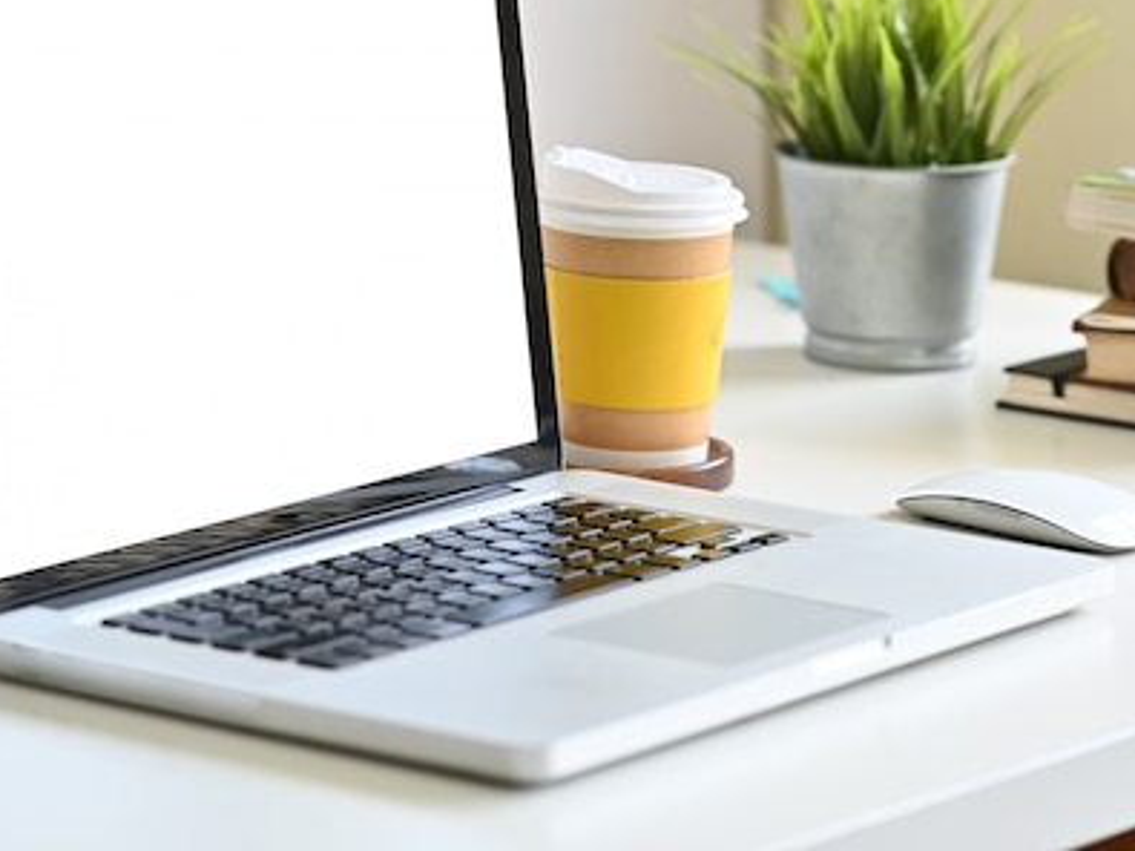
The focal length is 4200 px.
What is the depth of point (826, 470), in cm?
164.4
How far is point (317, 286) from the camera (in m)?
1.475
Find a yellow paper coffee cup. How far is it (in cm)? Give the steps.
Position in the image: (636, 303)
Opposite edges: (633, 162), (639, 470)
Size in the image = √((639 − 633)² + (470 − 162)²) = 308 px
True size ≈ 11.8 cm
Depth = focal length × true size ÷ size in the image = 4200 × 11.8 ÷ 308 = 160.9 cm
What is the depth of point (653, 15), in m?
2.336
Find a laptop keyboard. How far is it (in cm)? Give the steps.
Position in the image: (446, 585)
Opposite edges: (113, 625), (780, 533)
Size in the image = √((780 − 113)² + (625 − 533)²) = 673 px
True size ≈ 22.6 cm
Depth = focal length × true size ÷ size in the image = 4200 × 22.6 ÷ 673 = 141.0 cm
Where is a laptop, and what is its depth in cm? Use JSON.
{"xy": [323, 366], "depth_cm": 147.5}
